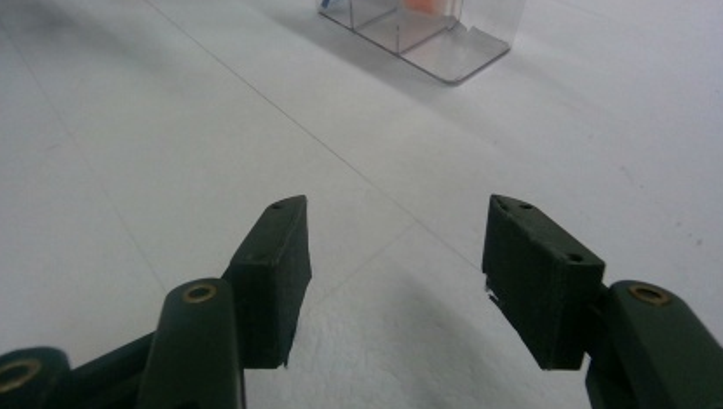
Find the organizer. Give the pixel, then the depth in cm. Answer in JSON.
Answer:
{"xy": [431, 37], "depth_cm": 22.5}

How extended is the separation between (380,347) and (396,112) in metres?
0.120

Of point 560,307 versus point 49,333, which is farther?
point 49,333

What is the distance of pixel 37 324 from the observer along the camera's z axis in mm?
138

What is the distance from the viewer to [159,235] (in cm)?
15.9

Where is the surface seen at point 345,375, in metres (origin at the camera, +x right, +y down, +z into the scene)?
(-0.005, 0.055, 0.123)

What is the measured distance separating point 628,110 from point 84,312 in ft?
0.852

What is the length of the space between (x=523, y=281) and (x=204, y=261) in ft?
0.392

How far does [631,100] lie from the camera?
0.196 meters

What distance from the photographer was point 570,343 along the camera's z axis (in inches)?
2.80

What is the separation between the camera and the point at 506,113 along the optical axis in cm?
19.3

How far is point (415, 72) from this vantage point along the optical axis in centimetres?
21.7

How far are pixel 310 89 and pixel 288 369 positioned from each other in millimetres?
148

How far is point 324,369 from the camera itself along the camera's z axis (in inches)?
4.89

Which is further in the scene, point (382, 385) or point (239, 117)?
point (239, 117)

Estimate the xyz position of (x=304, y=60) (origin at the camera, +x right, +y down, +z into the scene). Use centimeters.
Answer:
(-3.5, -8.8, 23.1)

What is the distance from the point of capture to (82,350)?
5.18 inches

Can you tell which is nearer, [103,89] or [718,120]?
[718,120]
